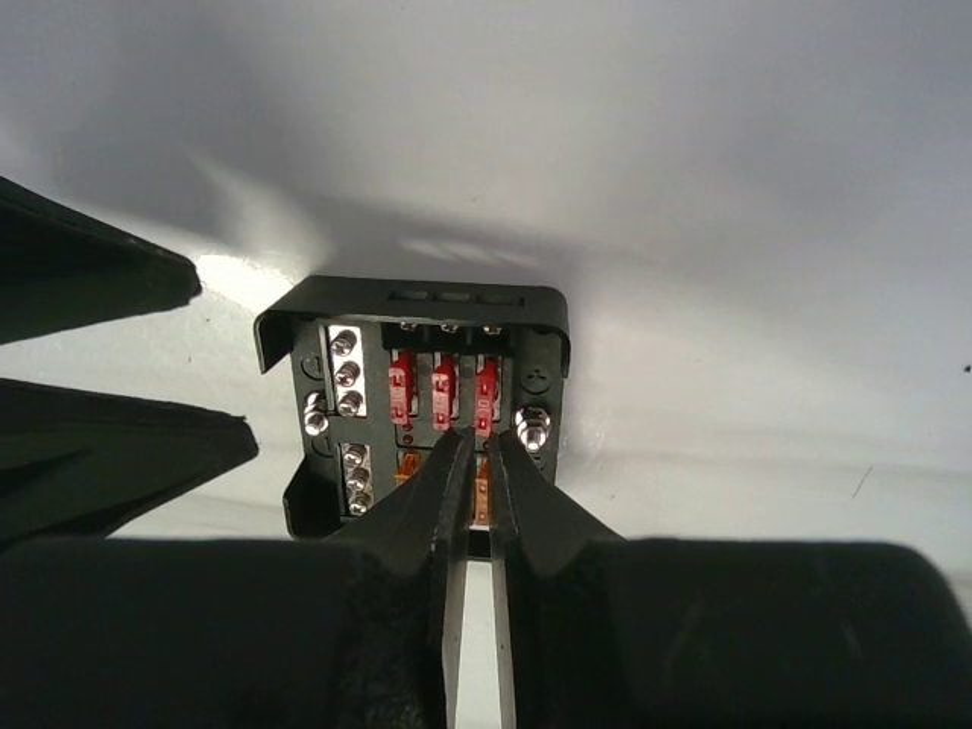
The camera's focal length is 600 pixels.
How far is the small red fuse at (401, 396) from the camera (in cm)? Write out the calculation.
Physical size ~ 2.2 cm
Opposite edges: (401, 353), (401, 424)
Size in pixels = 424 - 353 = 71 px
Depth = focal length * physical size / size in pixels = 600 * 2.2 / 71 = 18.6 cm
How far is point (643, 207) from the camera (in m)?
0.172
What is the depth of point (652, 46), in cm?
15.4
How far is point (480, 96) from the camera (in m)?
0.163
